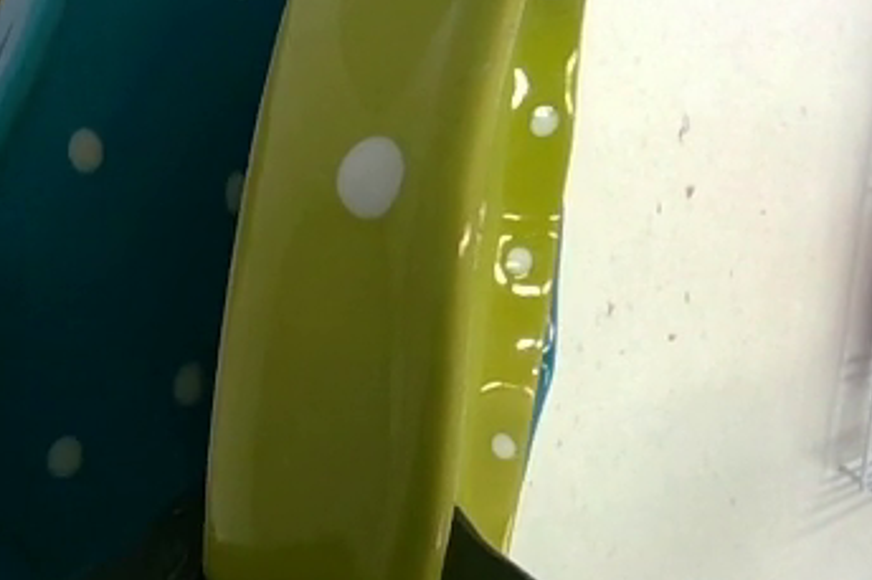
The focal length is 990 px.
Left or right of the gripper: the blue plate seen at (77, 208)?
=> left
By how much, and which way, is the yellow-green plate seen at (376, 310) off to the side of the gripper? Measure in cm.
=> right by 0.8
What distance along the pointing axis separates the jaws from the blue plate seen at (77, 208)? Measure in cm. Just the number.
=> 2.2
